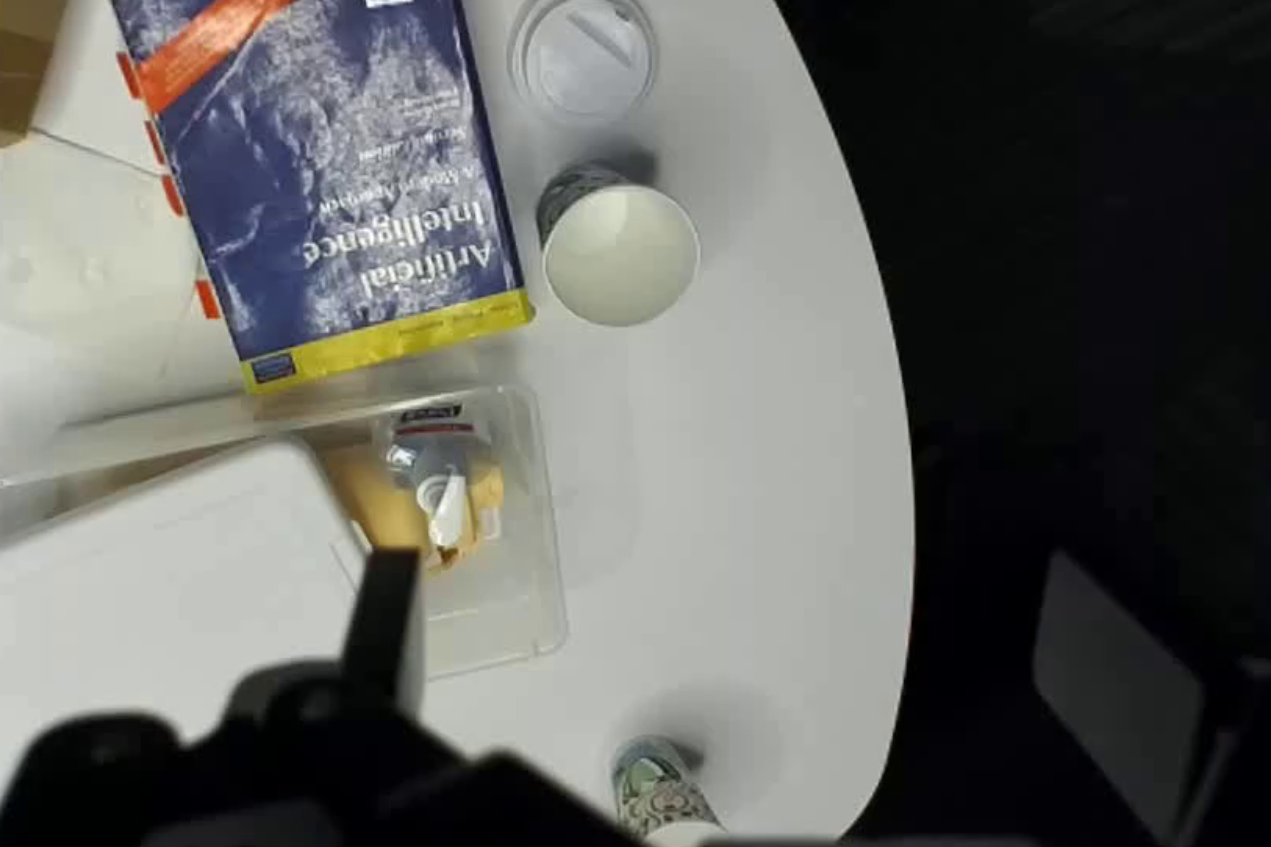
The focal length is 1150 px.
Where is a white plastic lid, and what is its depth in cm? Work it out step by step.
Pixel: (583, 46)
Edge pixels: (511, 52), (655, 52)
Size in the image = 655 − 511 = 144 px
Real size ≈ 8.7 cm
Distance = focal length × real size / size in the image = 1150 × 8.7 / 144 = 69.5 cm
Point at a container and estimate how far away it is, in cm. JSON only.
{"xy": [493, 600], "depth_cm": 83.0}
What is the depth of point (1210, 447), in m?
1.916
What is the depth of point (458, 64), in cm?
65.2
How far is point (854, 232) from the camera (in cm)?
78.6
